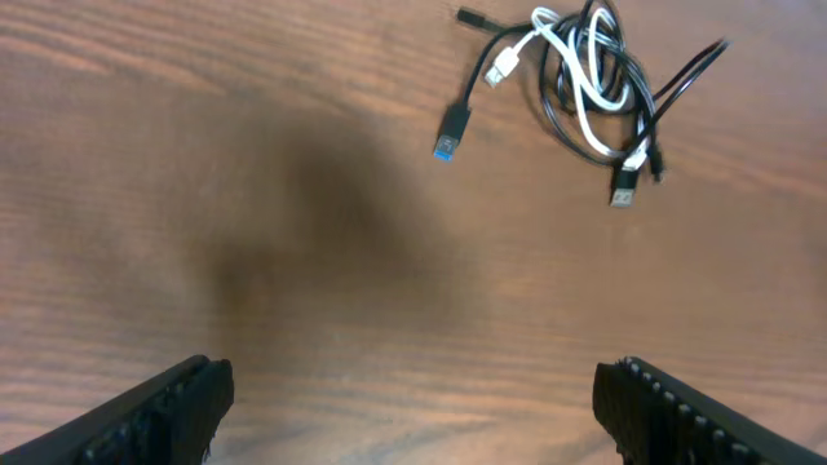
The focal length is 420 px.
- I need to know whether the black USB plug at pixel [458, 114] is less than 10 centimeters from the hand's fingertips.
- No
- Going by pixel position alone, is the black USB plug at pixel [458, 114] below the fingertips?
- No
